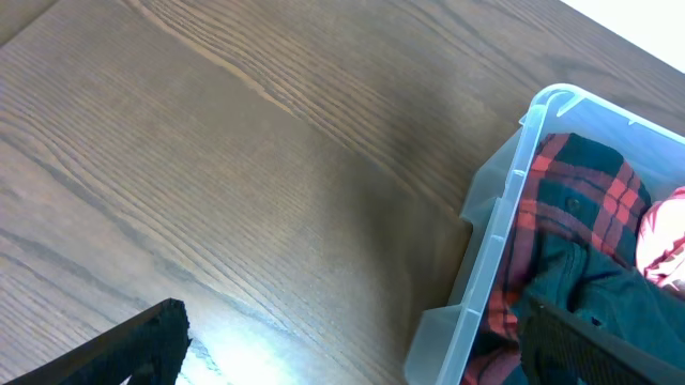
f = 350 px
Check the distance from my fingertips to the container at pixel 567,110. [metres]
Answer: About 0.275 metres from the container at pixel 567,110.
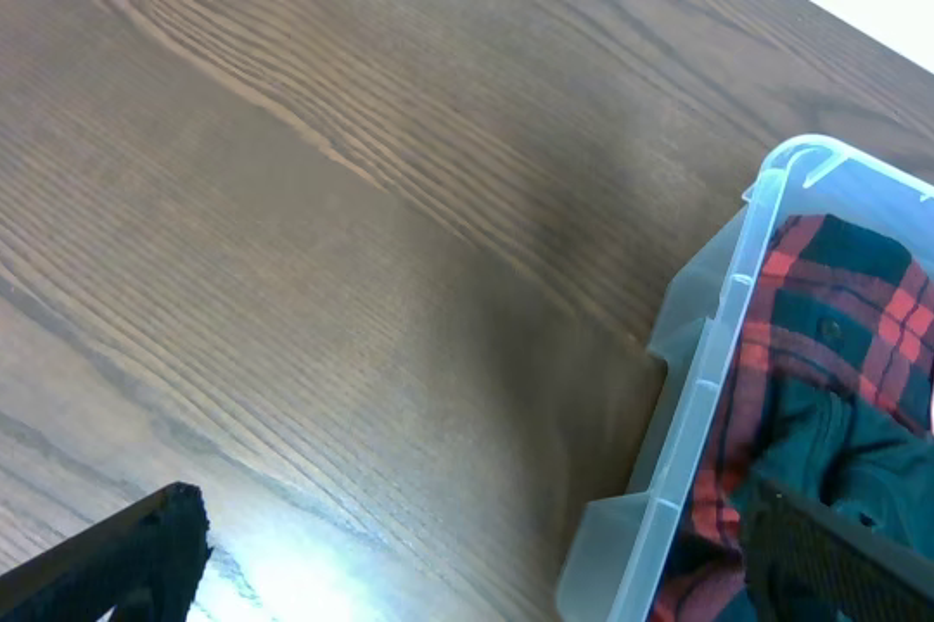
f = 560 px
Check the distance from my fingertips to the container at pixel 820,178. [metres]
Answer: About 0.276 metres from the container at pixel 820,178.
